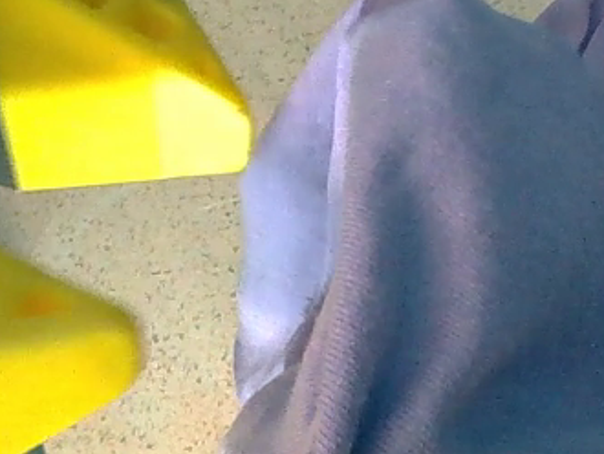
<question>Need the farther of the surface at (x=271, y=21) and the surface at (x=533, y=174) from the camera.</question>
<answer>The surface at (x=271, y=21).</answer>
<question>The surface at (x=372, y=389) is less than 4 cm from camera, true?</question>
<answer>No.</answer>
<question>What's the distance from my viewpoint to the surface at (x=434, y=167)?</question>
<answer>8.7 cm.</answer>
<question>The surface at (x=103, y=92) is how far from the camera?</question>
<answer>14.1 cm.</answer>
<question>what is distance of the surface at (x=282, y=81) to the camera</question>
<answer>44.4 cm.</answer>
